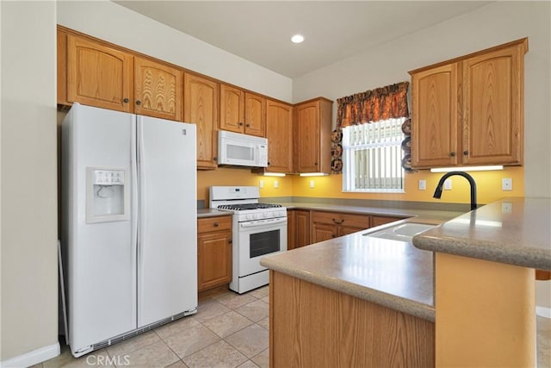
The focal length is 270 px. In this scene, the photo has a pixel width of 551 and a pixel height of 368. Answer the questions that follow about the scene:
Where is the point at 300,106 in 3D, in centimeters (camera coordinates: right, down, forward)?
(37, -112, 389)

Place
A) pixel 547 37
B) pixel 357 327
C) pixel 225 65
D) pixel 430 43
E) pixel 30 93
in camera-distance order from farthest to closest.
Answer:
pixel 225 65 > pixel 430 43 > pixel 547 37 > pixel 30 93 > pixel 357 327

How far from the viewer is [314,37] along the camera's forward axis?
3098 mm

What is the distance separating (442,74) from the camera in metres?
2.52

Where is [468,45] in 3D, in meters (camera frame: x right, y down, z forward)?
(1.92, -1.38, 2.67)

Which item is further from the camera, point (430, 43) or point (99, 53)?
point (430, 43)

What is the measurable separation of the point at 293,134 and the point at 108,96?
237 centimetres

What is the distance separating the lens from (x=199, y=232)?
8.44ft

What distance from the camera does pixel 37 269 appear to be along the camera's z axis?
1.76 meters

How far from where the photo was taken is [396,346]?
69 centimetres

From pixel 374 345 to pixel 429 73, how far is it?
8.82 feet

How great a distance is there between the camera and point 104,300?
1853 mm

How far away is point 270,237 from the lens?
3143 millimetres

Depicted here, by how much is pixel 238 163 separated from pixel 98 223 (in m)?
1.68

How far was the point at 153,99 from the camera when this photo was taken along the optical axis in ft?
8.52

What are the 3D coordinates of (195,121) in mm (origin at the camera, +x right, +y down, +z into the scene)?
(-858, -677, 2895)

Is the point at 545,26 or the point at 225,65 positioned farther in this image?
the point at 225,65

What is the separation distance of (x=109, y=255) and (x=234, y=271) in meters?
1.26

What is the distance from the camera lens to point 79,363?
5.71 feet

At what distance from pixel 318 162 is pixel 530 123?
211cm

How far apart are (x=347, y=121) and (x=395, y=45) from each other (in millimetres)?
1009

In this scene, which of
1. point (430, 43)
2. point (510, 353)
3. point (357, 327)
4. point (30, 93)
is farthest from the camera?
point (430, 43)
